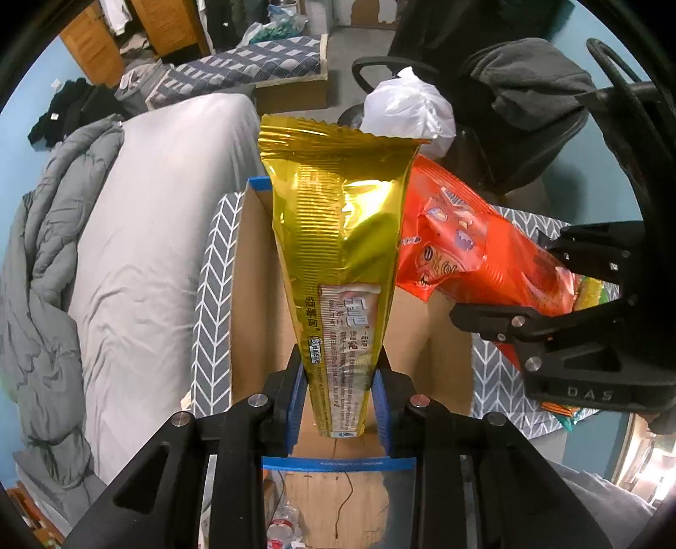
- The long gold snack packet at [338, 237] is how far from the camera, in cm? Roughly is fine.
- 7 centimetres
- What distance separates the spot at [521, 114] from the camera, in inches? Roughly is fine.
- 14 inches
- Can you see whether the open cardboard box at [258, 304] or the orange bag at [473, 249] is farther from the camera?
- The open cardboard box
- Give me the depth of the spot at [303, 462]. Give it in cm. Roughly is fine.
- 20 centimetres
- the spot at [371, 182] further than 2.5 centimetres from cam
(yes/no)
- Yes
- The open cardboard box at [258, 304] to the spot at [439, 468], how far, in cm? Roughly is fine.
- 28 centimetres
